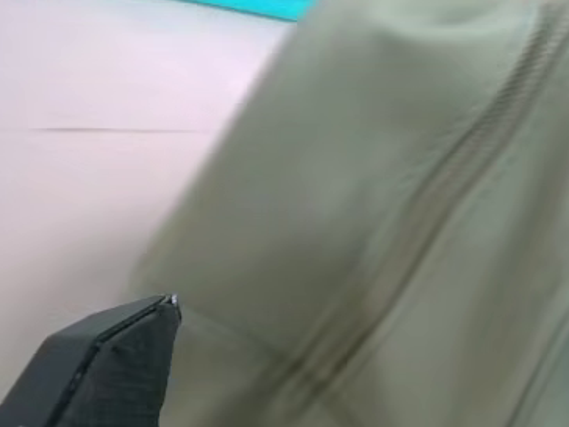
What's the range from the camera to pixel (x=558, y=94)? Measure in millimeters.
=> 116mm.
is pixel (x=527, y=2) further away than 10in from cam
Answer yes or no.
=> No.
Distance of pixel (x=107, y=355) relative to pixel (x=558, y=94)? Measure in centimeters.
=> 9.2cm.
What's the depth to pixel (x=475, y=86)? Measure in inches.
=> 4.8in.
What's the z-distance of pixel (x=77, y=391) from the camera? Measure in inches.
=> 2.7in.
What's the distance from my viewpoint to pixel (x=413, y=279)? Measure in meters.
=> 0.120m.
